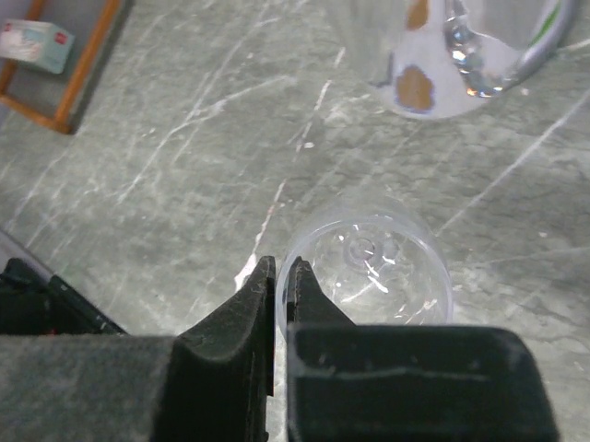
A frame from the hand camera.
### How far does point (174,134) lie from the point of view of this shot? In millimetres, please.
Somewhere near 446 millimetres.

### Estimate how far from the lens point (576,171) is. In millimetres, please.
It's roughly 269 millimetres from the lens.

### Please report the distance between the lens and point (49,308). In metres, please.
That's 0.471 metres.

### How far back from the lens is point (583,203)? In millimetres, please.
I'd estimate 264 millimetres.

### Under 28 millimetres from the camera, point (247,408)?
no

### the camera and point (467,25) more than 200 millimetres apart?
yes

